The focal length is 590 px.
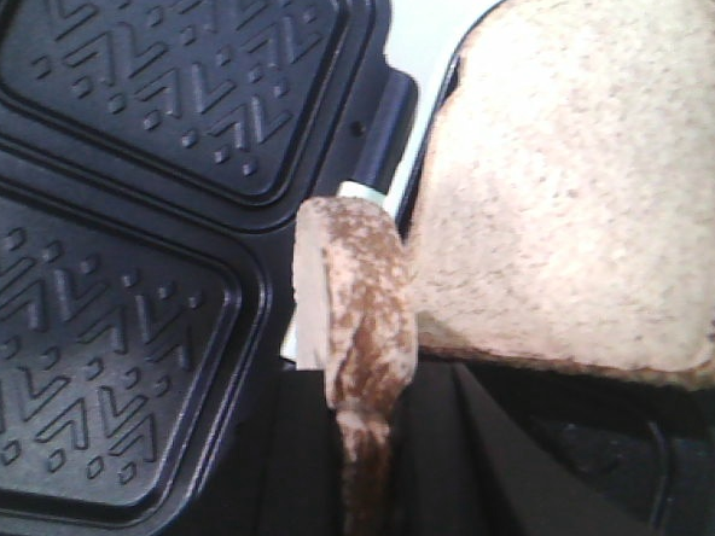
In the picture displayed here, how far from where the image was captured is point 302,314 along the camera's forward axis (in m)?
0.155

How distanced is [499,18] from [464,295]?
105mm

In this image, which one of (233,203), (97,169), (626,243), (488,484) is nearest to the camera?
(488,484)

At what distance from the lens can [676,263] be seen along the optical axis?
139 millimetres

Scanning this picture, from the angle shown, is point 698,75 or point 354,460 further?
point 698,75

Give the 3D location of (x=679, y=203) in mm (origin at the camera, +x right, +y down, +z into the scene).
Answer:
(77, -15, 143)

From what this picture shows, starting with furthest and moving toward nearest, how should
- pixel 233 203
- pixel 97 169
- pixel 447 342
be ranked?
pixel 233 203 → pixel 97 169 → pixel 447 342

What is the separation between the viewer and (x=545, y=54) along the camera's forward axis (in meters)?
0.192

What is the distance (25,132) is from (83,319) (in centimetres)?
6.5

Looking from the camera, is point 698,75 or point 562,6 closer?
point 698,75

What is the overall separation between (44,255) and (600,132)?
0.584 ft

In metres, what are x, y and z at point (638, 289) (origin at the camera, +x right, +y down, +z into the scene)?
(0.067, 0.005, 0.143)

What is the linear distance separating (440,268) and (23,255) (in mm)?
136

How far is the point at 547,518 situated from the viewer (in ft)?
0.252

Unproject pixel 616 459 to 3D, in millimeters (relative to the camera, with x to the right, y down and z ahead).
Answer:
(64, 47, 150)

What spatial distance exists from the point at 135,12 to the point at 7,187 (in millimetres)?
74

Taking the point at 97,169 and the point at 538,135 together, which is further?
the point at 97,169

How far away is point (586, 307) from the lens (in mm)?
151

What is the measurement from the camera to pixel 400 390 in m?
0.111

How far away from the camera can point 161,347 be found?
219 mm

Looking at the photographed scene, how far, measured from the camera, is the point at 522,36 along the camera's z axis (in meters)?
0.203

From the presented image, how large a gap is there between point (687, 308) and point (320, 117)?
15.8 cm

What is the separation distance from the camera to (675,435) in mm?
141
